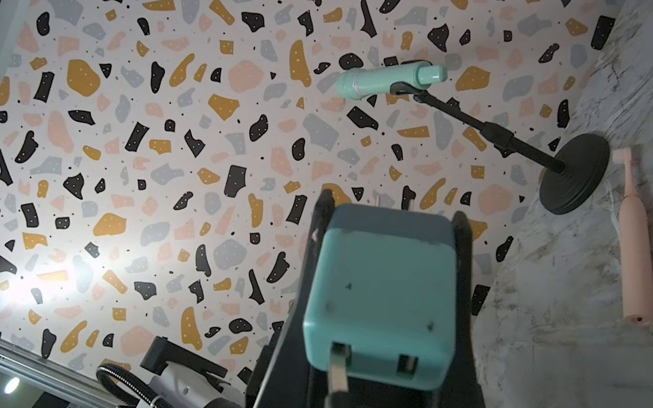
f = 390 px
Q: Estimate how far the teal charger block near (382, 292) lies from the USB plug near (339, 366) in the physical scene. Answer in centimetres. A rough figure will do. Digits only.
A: 2
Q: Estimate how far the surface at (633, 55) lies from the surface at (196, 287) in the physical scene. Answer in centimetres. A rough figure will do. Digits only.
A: 78
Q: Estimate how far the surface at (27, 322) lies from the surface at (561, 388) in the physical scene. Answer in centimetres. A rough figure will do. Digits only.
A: 87
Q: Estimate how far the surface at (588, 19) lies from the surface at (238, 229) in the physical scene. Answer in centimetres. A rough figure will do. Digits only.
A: 72
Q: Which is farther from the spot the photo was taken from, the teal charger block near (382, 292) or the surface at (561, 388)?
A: surface at (561, 388)
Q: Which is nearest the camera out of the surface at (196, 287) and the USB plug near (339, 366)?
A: USB plug near (339, 366)
